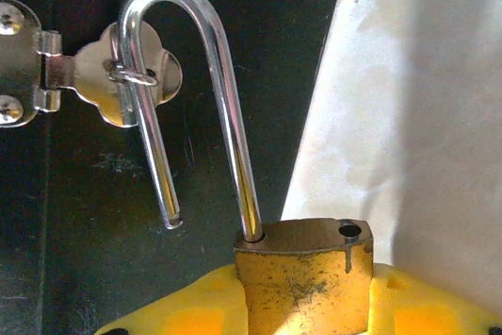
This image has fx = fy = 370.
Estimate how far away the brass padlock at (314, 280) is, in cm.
8.3
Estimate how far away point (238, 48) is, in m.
0.10
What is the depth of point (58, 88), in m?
0.09
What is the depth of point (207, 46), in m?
0.08
